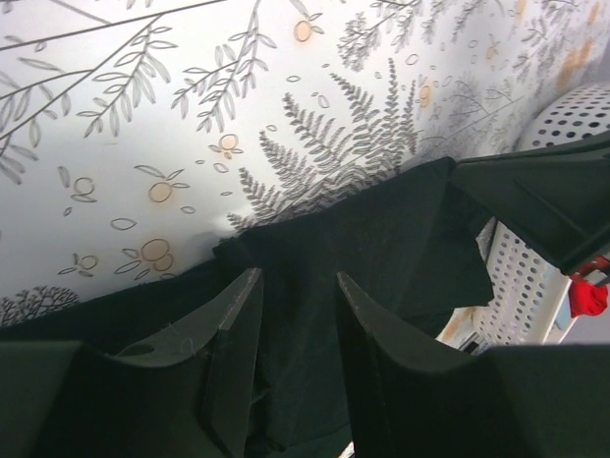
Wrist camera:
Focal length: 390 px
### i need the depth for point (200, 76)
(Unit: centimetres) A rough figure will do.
Roughly 14 centimetres.

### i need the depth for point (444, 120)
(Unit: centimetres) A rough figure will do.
Roughly 26 centimetres.

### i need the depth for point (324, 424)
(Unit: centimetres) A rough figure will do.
Roughly 29 centimetres.

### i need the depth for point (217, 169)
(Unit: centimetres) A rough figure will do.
Roughly 16 centimetres.

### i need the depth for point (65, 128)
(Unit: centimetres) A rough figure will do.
Roughly 12 centimetres.

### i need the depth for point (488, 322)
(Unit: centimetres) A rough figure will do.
Roughly 47 centimetres.

